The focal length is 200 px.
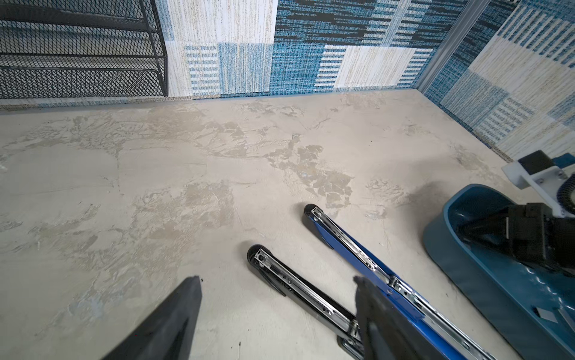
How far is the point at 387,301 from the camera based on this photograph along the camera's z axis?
7.3cm

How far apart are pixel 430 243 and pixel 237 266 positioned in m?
0.284

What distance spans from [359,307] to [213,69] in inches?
19.93

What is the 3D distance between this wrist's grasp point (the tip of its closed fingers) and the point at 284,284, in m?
0.161

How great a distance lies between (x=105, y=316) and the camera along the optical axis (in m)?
0.217

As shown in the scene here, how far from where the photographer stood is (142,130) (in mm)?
388

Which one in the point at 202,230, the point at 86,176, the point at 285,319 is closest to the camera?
the point at 285,319

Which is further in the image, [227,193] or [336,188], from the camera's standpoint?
[336,188]

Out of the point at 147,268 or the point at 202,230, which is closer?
the point at 147,268

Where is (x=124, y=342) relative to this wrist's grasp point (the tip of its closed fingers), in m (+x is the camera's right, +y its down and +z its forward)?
(-0.046, -0.002, -0.032)

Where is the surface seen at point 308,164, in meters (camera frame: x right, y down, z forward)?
(0.062, -0.017, 0.397)

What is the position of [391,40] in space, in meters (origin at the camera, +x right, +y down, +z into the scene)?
(0.328, -0.354, 0.571)

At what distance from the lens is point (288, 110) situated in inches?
19.71

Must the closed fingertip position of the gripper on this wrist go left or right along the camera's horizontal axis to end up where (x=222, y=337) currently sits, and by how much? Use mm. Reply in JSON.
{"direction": "left", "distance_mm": 57}

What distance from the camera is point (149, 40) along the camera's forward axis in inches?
15.07

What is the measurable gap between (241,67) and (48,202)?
0.418 metres

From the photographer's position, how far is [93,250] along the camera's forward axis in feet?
0.831

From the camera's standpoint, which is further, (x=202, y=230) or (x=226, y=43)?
(x=226, y=43)

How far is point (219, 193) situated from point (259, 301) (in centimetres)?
16.1

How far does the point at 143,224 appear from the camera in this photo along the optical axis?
0.281m

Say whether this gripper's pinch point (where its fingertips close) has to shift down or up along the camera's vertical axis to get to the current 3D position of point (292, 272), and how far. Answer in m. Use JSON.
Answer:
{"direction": "down", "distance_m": 0.062}

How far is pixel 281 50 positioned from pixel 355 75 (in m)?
0.259

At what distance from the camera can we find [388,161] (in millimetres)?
440

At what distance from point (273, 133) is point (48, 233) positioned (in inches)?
14.64

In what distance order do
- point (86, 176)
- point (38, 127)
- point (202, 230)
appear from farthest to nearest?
point (38, 127)
point (86, 176)
point (202, 230)

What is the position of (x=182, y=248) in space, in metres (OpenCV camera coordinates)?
(-0.125, 0.093, 0.270)

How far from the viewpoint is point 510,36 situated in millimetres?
514
